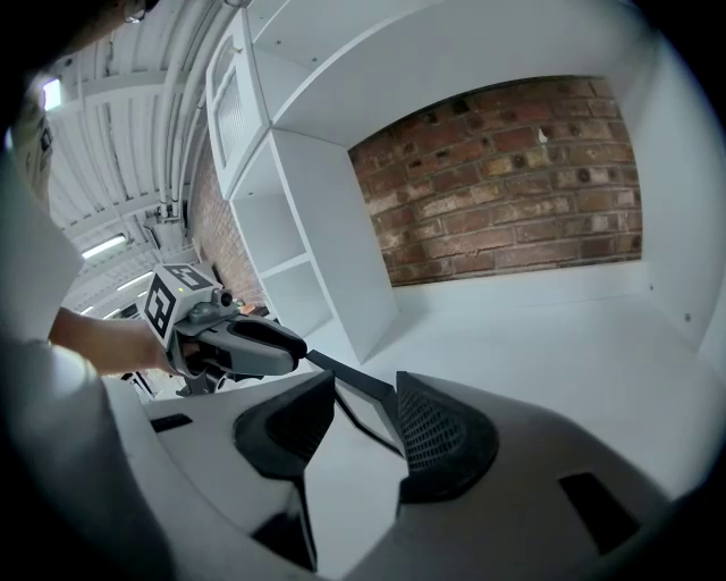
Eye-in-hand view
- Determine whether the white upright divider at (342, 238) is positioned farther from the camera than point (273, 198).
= No
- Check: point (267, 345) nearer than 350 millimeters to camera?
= Yes
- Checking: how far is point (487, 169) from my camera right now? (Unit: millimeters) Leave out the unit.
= 320
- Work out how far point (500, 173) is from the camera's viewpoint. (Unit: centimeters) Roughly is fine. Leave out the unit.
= 31
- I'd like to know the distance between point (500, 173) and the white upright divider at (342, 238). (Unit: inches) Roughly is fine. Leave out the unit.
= 17
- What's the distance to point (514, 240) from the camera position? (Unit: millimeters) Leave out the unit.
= 354
